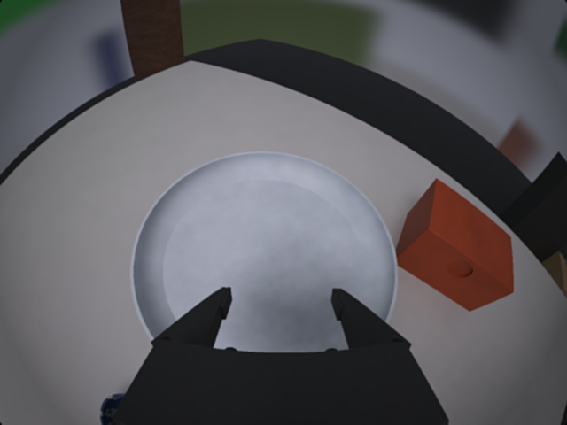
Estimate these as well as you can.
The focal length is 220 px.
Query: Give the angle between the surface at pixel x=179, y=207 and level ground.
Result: 34 deg.
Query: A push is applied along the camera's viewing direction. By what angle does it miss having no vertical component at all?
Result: 55 deg.
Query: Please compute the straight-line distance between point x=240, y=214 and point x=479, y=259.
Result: 9.6 inches.
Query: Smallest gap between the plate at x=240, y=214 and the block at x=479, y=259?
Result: 0.5 inches.
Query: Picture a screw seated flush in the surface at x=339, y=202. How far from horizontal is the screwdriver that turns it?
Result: 58 deg.
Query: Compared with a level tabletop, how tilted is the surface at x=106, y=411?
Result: 76 deg.
